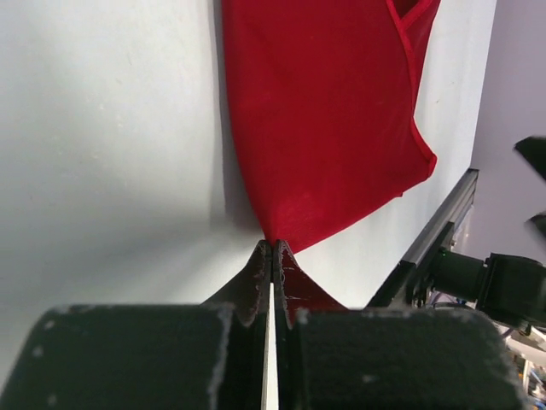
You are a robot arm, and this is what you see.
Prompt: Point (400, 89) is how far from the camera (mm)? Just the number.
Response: 246

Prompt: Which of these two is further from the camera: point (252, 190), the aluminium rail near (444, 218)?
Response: aluminium rail near (444, 218)

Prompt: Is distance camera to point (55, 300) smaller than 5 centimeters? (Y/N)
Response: N

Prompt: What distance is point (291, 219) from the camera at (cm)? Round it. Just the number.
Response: 18

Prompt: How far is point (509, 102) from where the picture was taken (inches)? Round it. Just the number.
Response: 24

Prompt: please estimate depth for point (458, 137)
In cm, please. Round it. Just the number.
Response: 50

